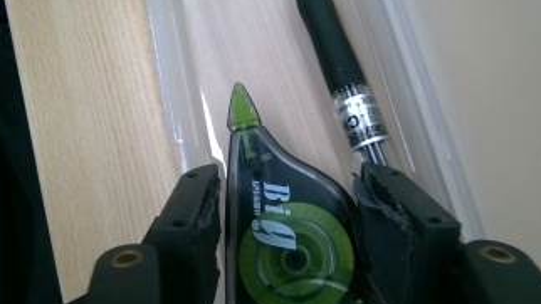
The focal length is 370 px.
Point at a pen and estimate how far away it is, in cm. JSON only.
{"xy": [355, 103], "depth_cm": 11.2}
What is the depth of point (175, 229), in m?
0.068
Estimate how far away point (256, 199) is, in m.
0.085
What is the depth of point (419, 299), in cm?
7.0
